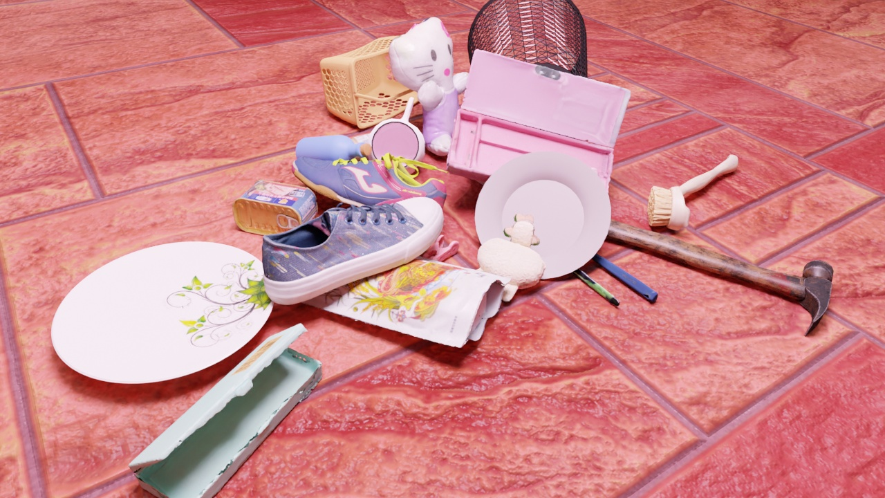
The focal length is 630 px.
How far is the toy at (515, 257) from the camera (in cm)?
78.2
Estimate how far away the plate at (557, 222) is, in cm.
82.6
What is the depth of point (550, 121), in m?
0.86
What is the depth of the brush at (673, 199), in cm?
95.0
